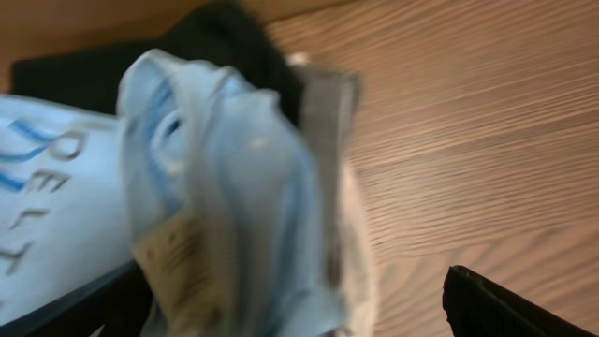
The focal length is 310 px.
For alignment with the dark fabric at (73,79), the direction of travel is left.
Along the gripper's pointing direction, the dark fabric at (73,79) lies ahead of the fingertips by 4.3 in.
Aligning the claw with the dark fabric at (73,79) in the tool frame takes 5.2 in left and 1.7 in up.
